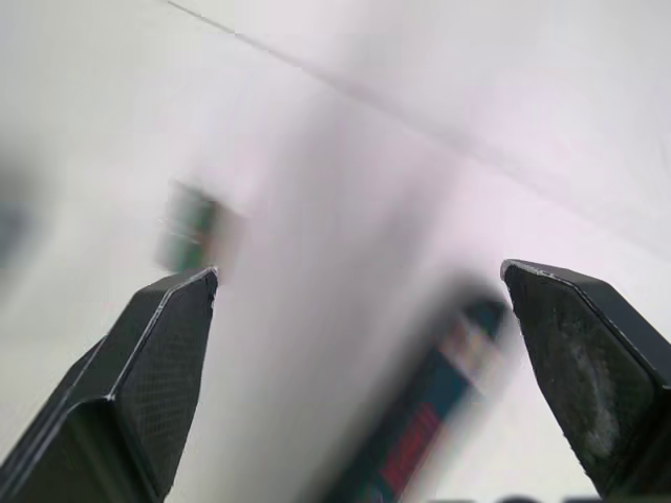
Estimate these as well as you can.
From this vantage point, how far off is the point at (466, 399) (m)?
0.202 m
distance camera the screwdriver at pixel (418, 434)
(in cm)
20.0 cm
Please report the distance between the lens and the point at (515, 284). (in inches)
3.9 in
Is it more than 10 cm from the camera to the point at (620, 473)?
no
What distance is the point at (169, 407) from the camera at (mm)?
72 mm
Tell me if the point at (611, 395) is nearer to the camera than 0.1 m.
yes
